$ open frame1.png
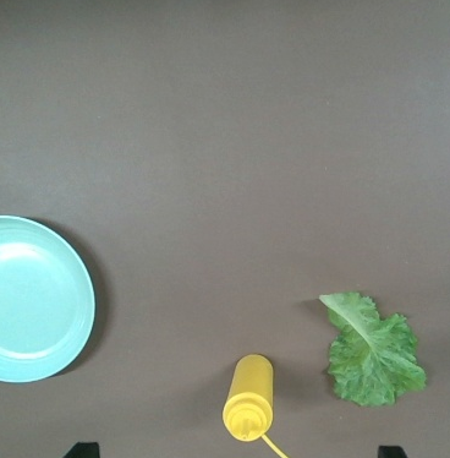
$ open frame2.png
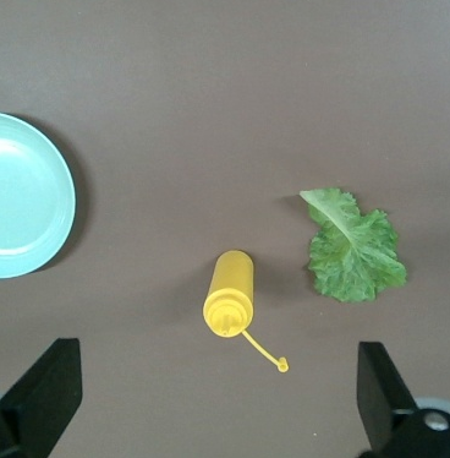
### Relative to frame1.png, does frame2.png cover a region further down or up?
down

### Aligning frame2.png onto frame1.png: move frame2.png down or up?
down

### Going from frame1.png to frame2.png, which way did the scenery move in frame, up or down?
up

